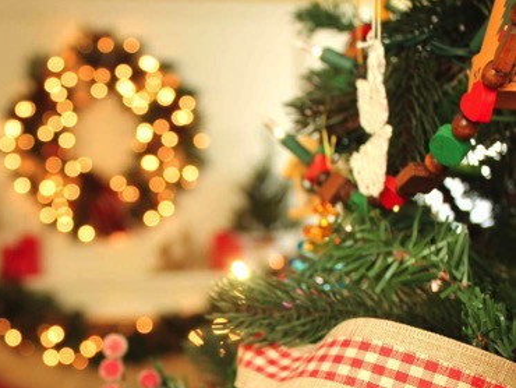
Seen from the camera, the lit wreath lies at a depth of 12.2 ft.
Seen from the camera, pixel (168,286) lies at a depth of 12.4 ft.
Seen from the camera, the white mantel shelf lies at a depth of 12.4 ft.
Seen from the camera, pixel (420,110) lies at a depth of 5.8 ft.
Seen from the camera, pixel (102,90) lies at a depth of 12.3 ft.
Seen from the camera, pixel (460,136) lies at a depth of 5.5 ft.
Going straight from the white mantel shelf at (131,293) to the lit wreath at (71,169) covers 1.4 ft.
